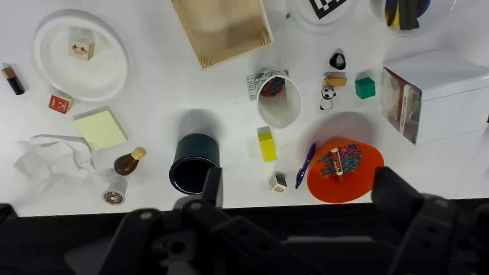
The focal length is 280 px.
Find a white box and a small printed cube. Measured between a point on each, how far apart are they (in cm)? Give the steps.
White box: at (435, 109), depth ≈ 46.4 cm
Small printed cube: at (277, 183), depth ≈ 67.0 cm
Difference across the image ≈ 28.5 cm
Depth difference = 67.0 - 46.4 = 20.6 cm
Total distance = √(difference across the image² + depth difference²) = √(28.5² + 20.6²) = 35.2 cm
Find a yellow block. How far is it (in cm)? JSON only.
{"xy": [265, 138], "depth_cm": 60.1}
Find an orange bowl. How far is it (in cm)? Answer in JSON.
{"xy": [331, 191], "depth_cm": 68.3}
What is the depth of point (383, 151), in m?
0.68
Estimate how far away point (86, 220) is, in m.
1.74
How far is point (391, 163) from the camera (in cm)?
70.6
